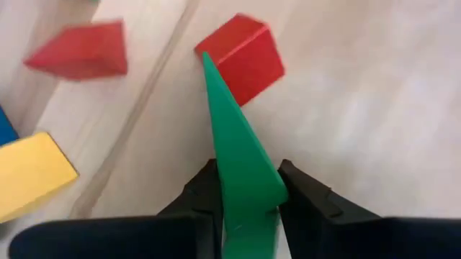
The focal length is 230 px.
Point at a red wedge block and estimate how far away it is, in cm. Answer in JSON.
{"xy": [83, 55], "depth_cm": 10.5}
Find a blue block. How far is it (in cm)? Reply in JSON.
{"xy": [9, 135], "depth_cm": 11.9}
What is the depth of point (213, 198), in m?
0.07
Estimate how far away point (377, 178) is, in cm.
12.1
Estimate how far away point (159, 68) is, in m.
0.12
